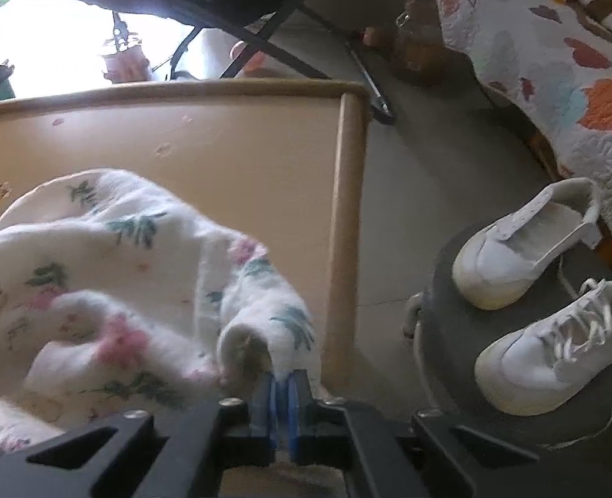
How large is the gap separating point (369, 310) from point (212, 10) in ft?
2.048

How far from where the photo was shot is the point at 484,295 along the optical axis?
44.0cm

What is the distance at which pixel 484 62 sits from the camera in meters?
0.787

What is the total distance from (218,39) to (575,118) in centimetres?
115.1

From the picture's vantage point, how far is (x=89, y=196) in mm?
243

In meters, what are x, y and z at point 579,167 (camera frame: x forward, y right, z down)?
(0.550, 0.404, -0.126)

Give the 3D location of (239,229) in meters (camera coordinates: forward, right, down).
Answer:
(0.264, -0.040, -0.012)

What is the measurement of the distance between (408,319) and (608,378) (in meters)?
0.298

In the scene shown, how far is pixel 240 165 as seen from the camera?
299mm

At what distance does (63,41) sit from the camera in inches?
60.59

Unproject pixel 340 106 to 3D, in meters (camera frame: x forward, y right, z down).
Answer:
(0.339, 0.028, -0.114)

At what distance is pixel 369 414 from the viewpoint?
0.087 meters

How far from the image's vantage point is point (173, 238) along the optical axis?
200mm

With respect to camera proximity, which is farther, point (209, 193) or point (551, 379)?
point (551, 379)

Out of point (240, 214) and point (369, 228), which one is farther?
point (369, 228)

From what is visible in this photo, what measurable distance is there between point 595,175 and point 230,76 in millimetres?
700

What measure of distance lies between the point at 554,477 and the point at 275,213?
0.233 m

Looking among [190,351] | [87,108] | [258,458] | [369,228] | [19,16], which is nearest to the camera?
[258,458]

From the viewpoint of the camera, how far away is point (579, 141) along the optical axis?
0.542 m

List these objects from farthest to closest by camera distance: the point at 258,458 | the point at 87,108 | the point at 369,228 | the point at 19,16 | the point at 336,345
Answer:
1. the point at 19,16
2. the point at 369,228
3. the point at 87,108
4. the point at 336,345
5. the point at 258,458

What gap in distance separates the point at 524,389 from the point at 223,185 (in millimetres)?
322

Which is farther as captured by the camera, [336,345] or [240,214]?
[240,214]

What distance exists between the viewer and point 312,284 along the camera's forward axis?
240mm
